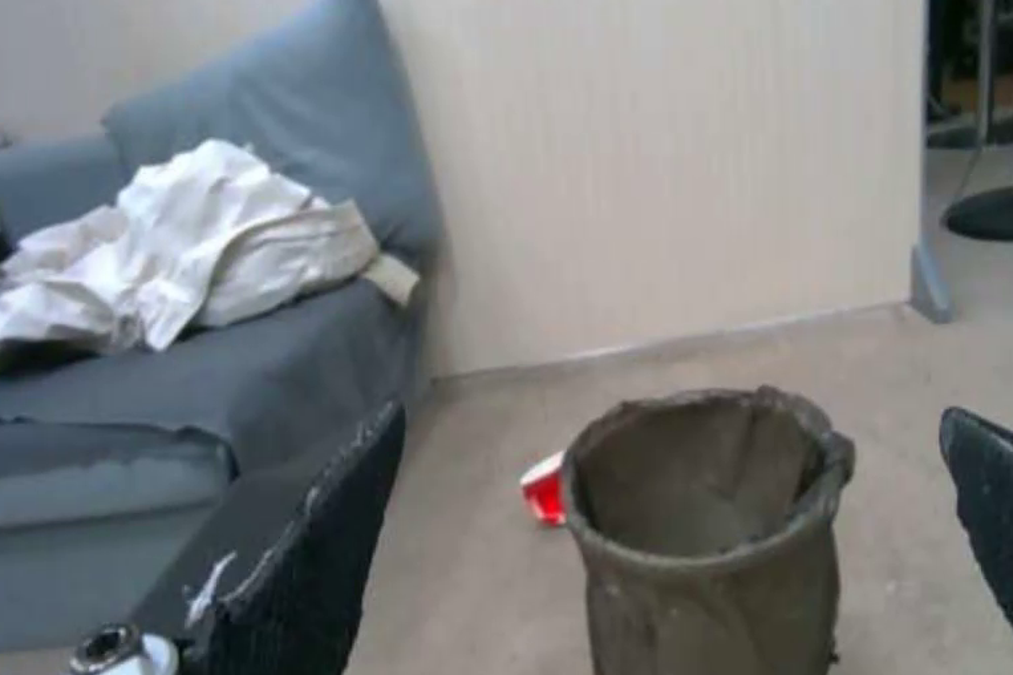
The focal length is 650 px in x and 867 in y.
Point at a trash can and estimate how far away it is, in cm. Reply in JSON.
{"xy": [702, 494], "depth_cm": 71.0}
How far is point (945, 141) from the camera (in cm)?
292.5
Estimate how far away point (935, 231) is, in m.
1.940
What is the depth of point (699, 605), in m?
0.491
